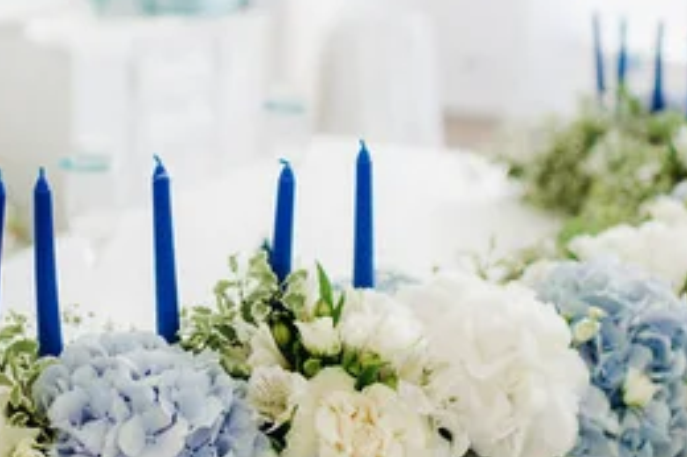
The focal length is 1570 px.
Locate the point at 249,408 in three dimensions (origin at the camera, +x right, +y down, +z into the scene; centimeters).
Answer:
(-8, 15, 128)

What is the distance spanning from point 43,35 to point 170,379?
11.7 ft

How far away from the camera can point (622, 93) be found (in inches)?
101

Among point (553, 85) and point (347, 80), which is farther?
point (553, 85)

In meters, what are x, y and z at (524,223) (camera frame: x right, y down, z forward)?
(0.29, -0.01, 2.53)

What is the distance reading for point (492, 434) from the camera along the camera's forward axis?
1.31m

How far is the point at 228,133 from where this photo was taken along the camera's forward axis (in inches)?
209

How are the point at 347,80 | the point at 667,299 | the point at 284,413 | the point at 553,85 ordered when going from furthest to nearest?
the point at 553,85
the point at 347,80
the point at 667,299
the point at 284,413

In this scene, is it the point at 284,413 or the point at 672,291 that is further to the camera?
the point at 672,291

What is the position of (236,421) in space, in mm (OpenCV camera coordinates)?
(-85, 154, 1251)

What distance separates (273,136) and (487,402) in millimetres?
1334

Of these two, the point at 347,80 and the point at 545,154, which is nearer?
the point at 545,154

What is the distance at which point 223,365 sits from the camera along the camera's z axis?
1.33 m

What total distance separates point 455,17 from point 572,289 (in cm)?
657

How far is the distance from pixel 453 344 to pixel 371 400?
0.10 m

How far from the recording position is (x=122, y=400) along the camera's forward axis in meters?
1.19

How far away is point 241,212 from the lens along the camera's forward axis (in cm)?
258

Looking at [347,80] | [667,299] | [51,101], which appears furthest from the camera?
[347,80]

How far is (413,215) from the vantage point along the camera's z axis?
2584mm

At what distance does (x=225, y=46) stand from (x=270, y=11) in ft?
3.12

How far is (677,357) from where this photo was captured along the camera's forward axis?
1499 mm

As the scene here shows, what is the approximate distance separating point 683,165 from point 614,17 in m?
5.90

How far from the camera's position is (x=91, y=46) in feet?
15.0
